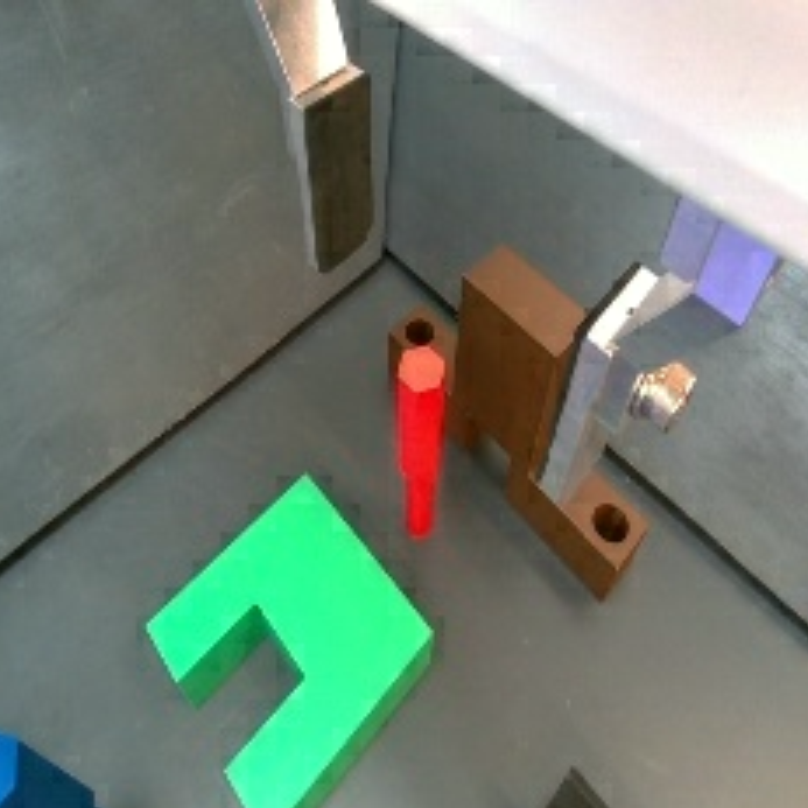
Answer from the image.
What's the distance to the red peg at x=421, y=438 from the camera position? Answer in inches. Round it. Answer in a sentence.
The z-distance from the camera to the red peg at x=421, y=438 is 10 inches.
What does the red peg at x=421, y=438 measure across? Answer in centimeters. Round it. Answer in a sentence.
A gripper closing on the red peg at x=421, y=438 needs an opening of about 2 centimeters.
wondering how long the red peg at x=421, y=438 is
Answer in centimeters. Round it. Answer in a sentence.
The length of the red peg at x=421, y=438 is about 10 centimeters.
